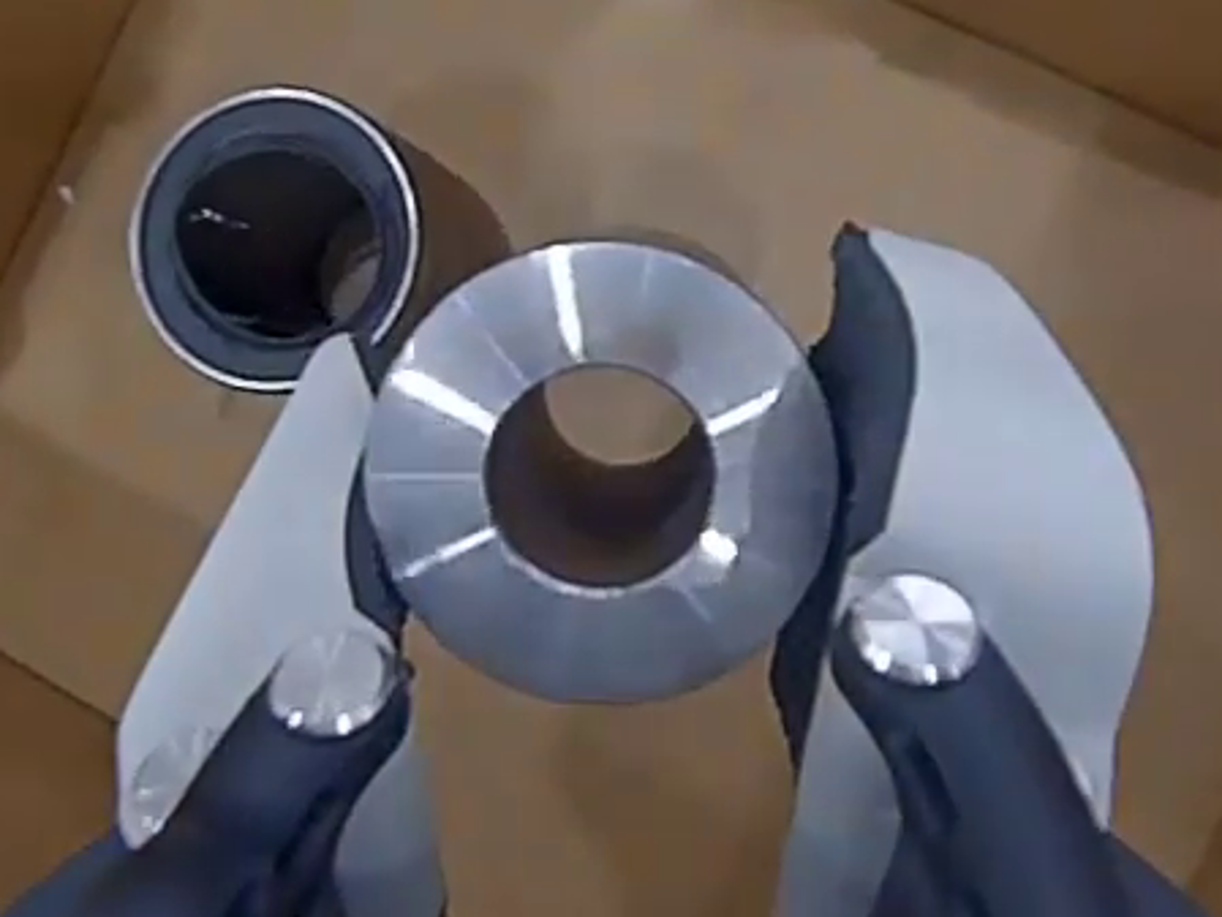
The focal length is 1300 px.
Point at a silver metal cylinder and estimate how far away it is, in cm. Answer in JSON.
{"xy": [594, 567], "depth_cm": 9.7}
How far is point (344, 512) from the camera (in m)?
0.101
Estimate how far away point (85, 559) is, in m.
0.288
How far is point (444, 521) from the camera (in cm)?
9.9
